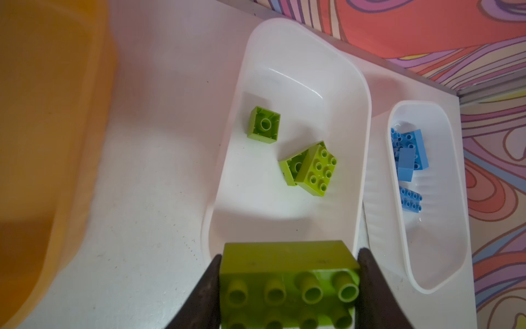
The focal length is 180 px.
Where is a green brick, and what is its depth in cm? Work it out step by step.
Position in the image: (284, 273)
Edge pixels: (219, 284), (359, 284)
Size in the image = 359 - 219 = 140 px
Physical size ~ 5.8 cm
Distance from the camera = focal length * physical size / size in the image = 180 * 5.8 / 140 = 7.5 cm
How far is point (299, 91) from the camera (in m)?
0.257
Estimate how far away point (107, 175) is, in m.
0.172
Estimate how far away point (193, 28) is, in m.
0.214
